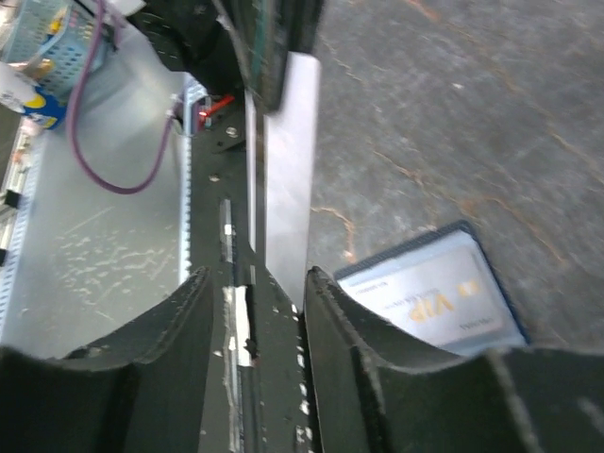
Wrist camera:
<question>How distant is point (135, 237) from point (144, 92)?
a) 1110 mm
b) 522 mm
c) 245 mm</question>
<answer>c</answer>
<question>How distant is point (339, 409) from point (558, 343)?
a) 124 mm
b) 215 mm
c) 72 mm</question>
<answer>b</answer>
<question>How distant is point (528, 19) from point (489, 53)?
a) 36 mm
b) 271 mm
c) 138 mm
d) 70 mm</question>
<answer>a</answer>
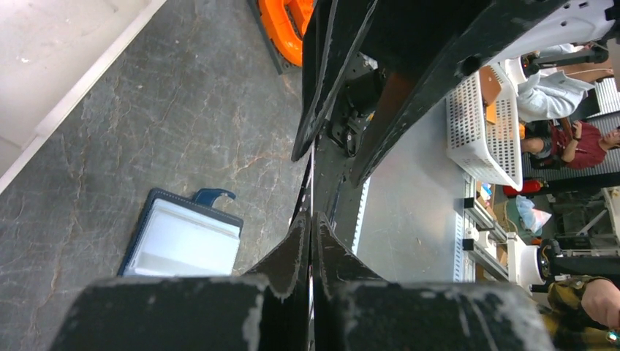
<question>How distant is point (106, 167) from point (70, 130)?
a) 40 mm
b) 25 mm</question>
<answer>a</answer>
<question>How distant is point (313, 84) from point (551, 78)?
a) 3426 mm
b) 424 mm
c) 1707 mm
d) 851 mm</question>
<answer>c</answer>
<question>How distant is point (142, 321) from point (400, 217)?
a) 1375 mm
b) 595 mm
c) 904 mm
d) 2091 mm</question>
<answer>b</answer>
